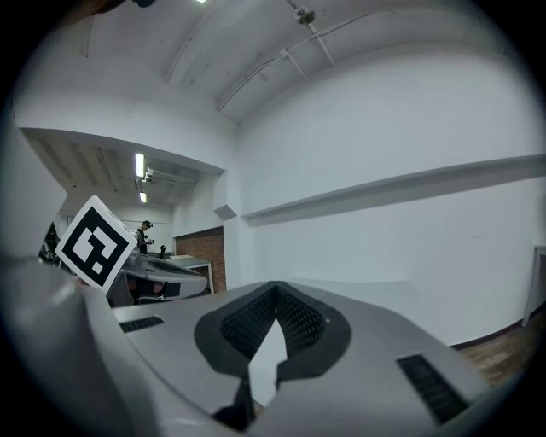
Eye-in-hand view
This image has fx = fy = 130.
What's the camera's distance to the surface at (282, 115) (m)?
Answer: ~1.316 m.
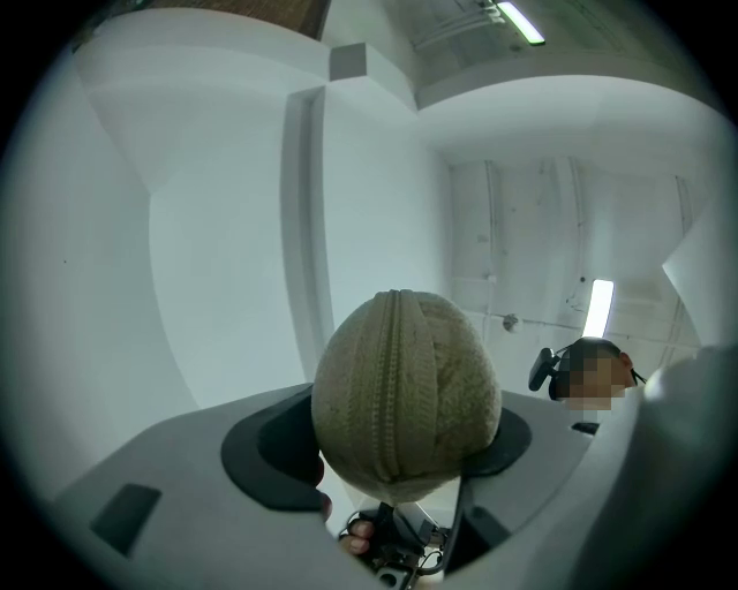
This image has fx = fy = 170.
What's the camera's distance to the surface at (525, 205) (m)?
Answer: ~1.475 m.
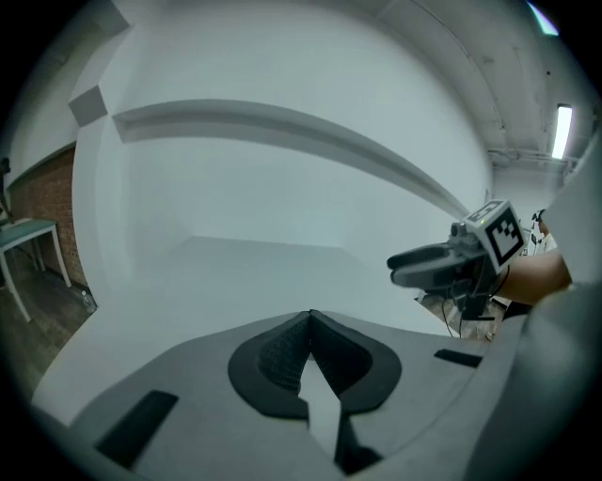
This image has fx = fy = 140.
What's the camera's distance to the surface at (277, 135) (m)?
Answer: ~0.693 m.
